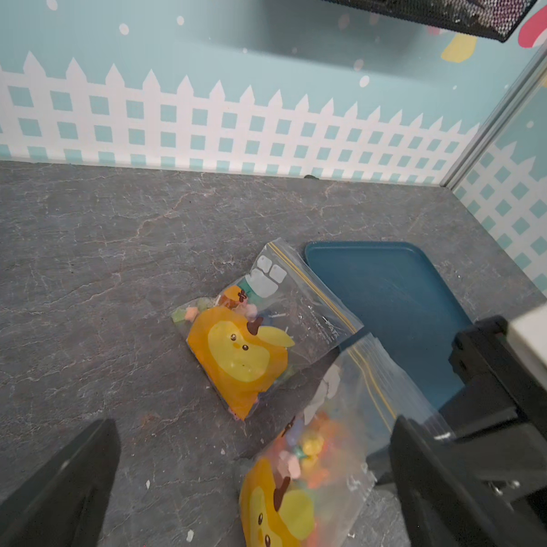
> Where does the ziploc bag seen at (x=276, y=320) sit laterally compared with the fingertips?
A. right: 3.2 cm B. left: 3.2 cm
A.
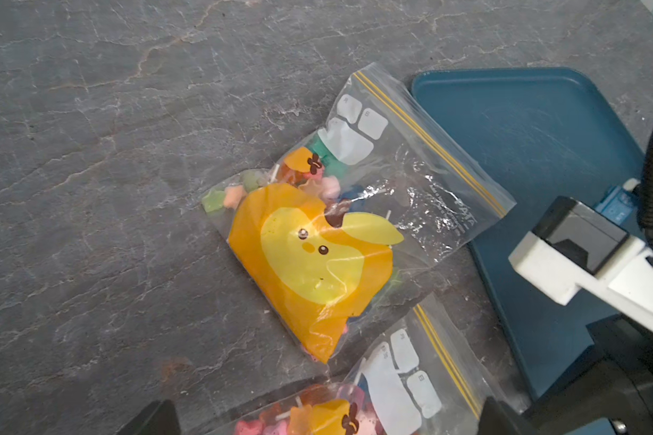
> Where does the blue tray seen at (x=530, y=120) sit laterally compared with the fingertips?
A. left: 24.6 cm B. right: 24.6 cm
B.
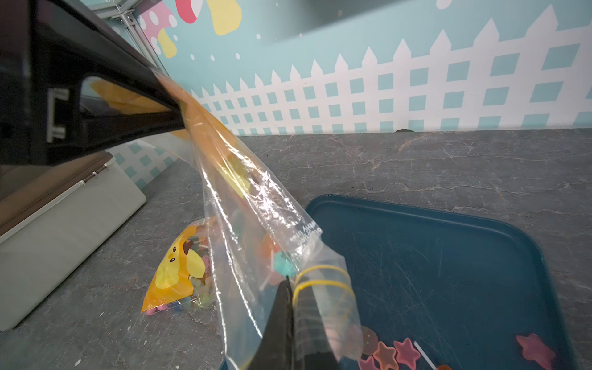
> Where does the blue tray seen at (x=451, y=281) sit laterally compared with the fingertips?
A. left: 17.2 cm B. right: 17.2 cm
B.
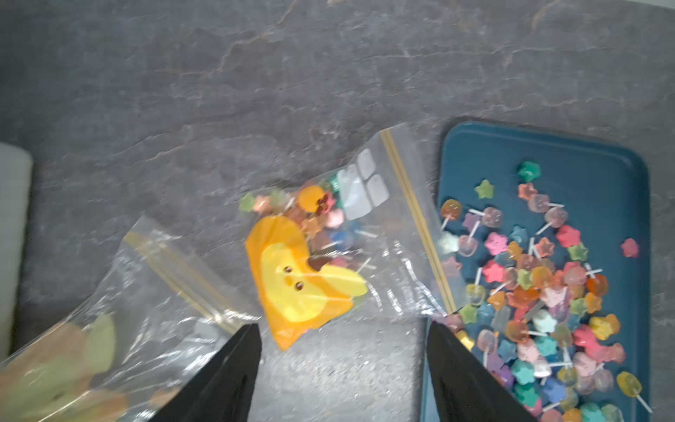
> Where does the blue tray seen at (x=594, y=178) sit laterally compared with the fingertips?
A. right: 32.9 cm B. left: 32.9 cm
A.
